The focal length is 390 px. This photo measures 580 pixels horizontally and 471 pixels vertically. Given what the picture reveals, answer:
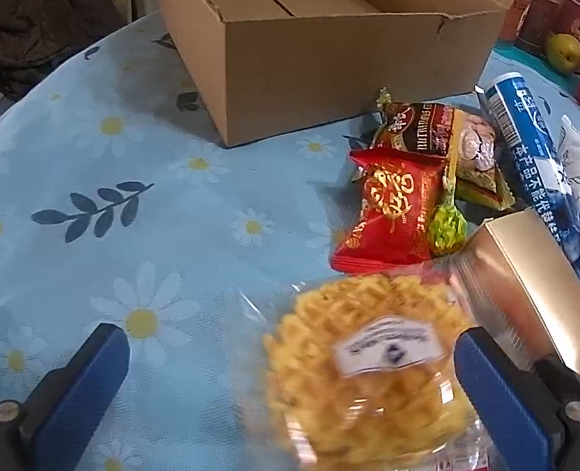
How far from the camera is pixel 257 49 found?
0.613 ft

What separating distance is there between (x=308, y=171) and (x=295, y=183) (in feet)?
0.04

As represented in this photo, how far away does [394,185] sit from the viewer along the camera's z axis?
18.6 cm

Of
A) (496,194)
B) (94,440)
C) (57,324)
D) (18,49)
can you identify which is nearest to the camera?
(94,440)

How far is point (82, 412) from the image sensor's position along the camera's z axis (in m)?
0.08

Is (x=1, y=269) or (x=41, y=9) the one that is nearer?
(x=1, y=269)

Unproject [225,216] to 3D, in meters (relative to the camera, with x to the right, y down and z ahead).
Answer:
(-0.034, -0.010, 0.206)

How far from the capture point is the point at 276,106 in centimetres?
22.6

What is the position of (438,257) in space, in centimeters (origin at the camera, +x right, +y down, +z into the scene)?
(7.8, 1.2, 19.6)

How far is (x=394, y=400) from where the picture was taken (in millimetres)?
126

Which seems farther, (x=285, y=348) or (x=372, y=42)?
(x=372, y=42)

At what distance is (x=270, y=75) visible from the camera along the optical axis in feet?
0.67

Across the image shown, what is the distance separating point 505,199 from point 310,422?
6.01 inches

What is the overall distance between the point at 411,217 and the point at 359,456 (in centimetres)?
11.1

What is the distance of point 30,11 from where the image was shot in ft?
1.76

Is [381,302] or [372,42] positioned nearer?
[381,302]

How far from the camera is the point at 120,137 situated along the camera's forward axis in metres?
0.23

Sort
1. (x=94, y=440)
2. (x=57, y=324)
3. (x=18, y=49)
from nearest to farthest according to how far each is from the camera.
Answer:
(x=94, y=440) < (x=57, y=324) < (x=18, y=49)

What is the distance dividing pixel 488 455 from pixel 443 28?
0.25 metres

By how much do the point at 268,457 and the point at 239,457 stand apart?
12mm

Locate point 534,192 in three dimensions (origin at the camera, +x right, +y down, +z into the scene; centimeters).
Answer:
(13.6, -2.2, 18.8)

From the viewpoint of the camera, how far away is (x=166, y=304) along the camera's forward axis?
0.578 ft

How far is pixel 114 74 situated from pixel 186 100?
0.07 metres
